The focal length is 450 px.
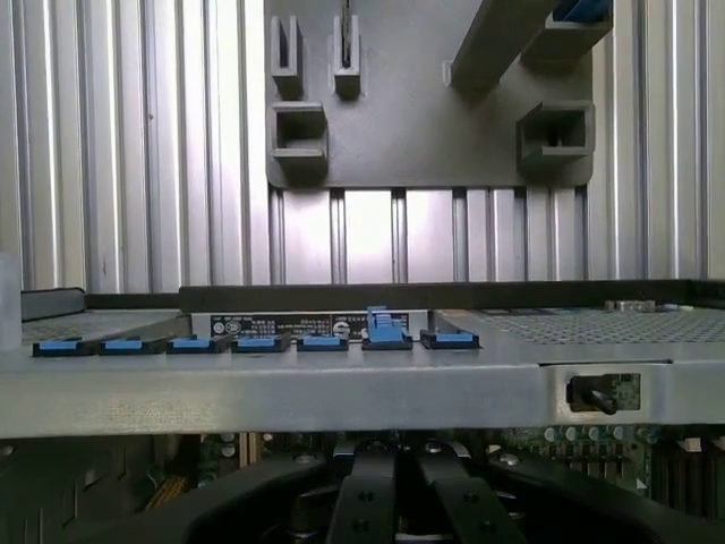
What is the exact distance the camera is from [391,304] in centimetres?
26.7

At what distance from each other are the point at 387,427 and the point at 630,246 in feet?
0.808

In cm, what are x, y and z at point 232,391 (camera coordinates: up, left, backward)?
(-2.9, 3.3, -11.4)

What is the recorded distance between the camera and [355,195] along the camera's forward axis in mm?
285

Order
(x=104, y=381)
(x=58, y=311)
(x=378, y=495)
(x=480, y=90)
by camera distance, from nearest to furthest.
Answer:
(x=378, y=495) → (x=104, y=381) → (x=58, y=311) → (x=480, y=90)

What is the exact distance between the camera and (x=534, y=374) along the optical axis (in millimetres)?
115

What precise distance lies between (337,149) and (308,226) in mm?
51

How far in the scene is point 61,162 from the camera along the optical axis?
0.283 meters

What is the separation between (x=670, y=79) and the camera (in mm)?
285

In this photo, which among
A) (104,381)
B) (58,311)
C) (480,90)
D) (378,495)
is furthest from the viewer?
(480,90)

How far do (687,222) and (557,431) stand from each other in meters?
0.159

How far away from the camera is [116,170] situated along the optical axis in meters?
0.284

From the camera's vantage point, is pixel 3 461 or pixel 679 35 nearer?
pixel 3 461

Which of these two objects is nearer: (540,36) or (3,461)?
(3,461)

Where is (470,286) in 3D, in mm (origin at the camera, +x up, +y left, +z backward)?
(-6, -64, -267)

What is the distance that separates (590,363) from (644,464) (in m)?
0.208

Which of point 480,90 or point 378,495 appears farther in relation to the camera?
point 480,90

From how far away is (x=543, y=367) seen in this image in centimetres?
11.5

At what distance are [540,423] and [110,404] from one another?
111mm

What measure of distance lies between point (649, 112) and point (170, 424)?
12.74 inches

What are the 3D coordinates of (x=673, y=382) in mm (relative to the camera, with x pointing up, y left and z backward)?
(-28, -81, -116)

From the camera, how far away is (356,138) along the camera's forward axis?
0.921 feet

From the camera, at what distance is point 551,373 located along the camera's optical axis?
0.115 m
